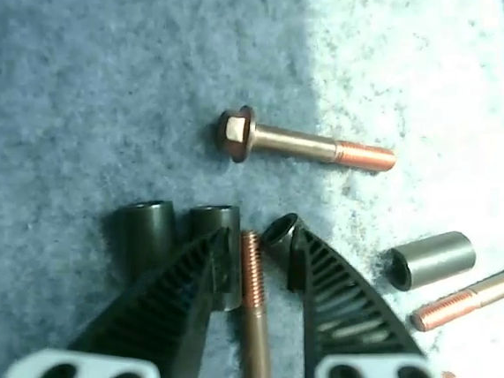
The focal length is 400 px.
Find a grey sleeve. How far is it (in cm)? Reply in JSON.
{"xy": [431, 259], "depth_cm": 15.8}
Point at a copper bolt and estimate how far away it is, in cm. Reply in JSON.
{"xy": [250, 303], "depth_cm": 14.2}
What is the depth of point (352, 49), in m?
0.164
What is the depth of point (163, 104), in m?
0.141
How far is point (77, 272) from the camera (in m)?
0.131
